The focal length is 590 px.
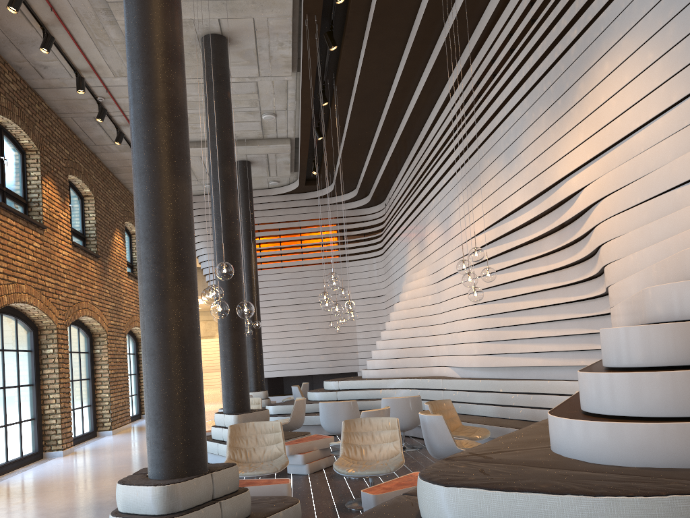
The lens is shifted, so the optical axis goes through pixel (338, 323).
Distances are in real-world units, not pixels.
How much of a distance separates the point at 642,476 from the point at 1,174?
387 inches

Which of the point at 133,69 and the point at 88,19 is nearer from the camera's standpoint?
the point at 133,69

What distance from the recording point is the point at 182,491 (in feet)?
11.6

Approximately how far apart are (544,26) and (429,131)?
4.92 meters

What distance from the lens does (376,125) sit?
11515 millimetres

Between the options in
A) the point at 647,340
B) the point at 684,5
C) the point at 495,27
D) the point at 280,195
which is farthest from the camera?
the point at 280,195

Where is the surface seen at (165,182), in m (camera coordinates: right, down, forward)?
(-1.09, -0.89, 3.77)

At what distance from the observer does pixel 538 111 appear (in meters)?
5.87

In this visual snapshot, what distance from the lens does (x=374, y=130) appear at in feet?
38.6

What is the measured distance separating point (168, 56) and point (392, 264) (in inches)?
421

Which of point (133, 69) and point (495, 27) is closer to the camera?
point (133, 69)

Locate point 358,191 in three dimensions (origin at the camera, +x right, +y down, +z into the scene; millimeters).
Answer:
(519, -3421, 15397)

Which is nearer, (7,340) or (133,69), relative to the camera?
(133,69)

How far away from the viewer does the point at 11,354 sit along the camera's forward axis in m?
9.28

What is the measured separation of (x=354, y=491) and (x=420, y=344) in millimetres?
4890

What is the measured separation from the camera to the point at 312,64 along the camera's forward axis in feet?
30.5

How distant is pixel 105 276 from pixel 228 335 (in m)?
6.40

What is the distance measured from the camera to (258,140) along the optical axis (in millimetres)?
12785

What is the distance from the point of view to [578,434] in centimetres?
238

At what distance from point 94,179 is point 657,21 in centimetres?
1169

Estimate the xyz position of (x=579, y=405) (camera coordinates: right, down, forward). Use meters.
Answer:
(1.19, 0.40, 2.94)

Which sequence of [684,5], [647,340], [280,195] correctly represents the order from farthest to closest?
[280,195] > [684,5] > [647,340]

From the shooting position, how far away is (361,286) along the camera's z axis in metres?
16.1
